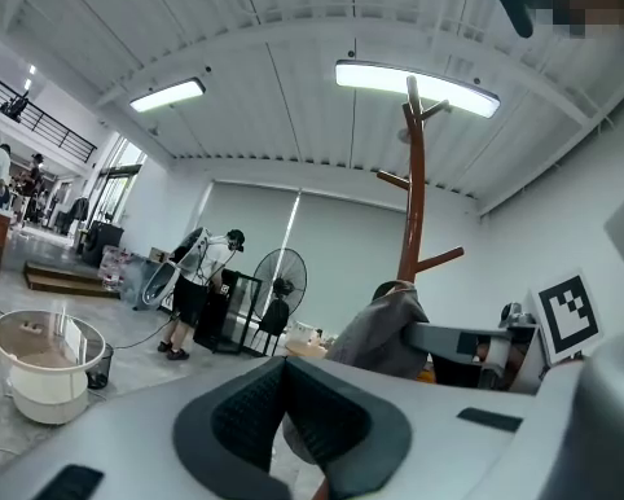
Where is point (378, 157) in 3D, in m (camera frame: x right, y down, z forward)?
(0.870, -1.183, 2.384)

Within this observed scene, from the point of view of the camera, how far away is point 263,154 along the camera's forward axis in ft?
9.33

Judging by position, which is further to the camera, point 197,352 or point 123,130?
point 123,130

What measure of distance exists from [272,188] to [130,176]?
3.99 meters

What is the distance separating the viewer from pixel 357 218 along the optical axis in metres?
2.87

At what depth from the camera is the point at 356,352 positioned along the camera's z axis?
0.620ft

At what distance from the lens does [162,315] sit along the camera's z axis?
2374mm

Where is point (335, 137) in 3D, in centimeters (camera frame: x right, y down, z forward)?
(31.7, -136.5, 224.4)

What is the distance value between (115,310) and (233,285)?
1.76 meters

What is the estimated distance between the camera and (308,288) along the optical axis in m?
2.72

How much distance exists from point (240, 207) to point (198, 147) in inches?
52.34

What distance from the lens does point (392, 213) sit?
9.289 feet

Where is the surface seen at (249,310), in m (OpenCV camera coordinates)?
(-0.793, 0.773, 2.332)

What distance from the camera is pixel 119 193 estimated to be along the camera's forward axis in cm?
344.7

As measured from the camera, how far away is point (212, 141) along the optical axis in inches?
104.75

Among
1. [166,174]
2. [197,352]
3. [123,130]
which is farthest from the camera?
[166,174]

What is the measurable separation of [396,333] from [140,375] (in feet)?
6.04

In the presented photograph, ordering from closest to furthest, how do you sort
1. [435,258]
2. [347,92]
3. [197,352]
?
[435,258] < [347,92] < [197,352]

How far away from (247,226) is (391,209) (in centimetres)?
221.2

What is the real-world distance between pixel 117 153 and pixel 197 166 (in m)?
3.82

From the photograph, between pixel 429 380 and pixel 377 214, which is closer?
pixel 429 380

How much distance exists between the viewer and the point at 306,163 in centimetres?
289.7

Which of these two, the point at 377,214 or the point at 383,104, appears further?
the point at 377,214
